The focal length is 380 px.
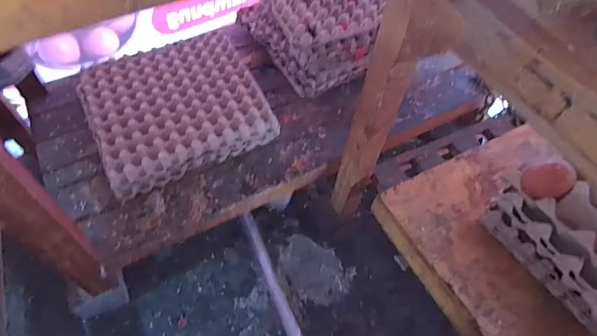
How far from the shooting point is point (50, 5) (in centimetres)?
28.9

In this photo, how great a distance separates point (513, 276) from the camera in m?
0.627

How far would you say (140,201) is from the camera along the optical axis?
672 mm

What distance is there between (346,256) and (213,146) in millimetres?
380

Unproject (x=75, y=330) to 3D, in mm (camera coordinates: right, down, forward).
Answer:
(-436, 318, 707)

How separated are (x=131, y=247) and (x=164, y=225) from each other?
0.065 m

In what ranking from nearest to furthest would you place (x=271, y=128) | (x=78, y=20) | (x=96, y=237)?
(x=78, y=20), (x=96, y=237), (x=271, y=128)

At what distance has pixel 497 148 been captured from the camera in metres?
0.775

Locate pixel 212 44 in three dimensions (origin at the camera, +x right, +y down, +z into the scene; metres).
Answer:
(-0.188, -0.266, 0.819)

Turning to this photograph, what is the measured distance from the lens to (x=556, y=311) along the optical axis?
0.594 meters

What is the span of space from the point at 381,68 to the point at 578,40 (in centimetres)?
24.2

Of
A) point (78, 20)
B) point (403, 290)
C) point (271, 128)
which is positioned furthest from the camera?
point (403, 290)

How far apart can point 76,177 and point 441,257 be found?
65.6cm

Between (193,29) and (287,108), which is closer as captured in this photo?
(287,108)

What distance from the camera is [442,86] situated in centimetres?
88.0

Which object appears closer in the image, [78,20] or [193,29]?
[78,20]

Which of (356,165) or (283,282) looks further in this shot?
(283,282)

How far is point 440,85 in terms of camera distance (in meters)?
0.883

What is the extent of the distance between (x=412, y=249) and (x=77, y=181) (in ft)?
2.003

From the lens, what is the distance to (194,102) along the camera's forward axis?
72.0 cm

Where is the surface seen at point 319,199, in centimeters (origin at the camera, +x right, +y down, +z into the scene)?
(4.6, 7.6, 91.5)

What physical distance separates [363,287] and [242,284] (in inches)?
9.83

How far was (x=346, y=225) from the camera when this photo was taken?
0.880 m
